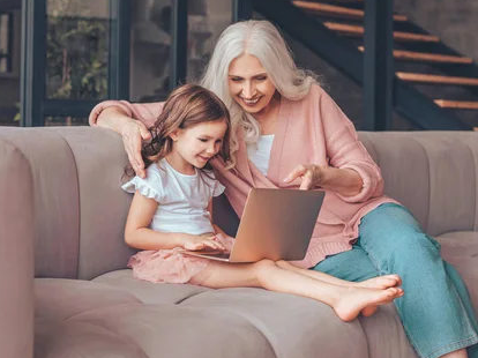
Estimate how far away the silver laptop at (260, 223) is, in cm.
224.8
